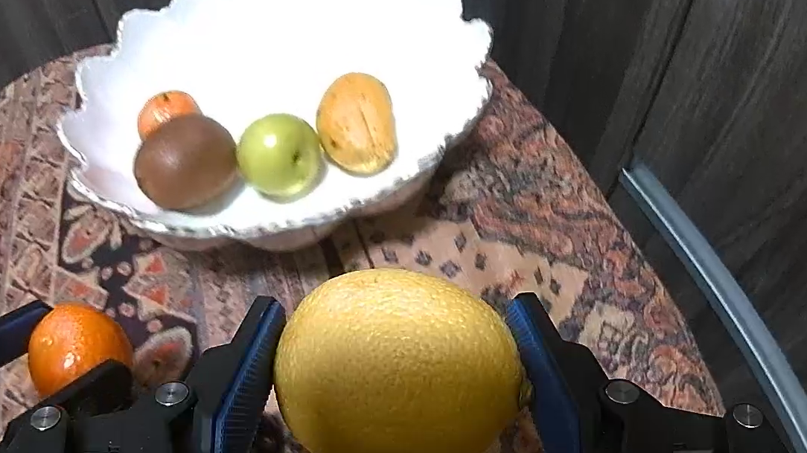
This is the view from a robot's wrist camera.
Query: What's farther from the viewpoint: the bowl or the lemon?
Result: The bowl
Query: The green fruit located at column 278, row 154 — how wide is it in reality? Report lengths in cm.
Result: 5cm
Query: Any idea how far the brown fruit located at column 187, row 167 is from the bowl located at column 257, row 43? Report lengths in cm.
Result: 17cm
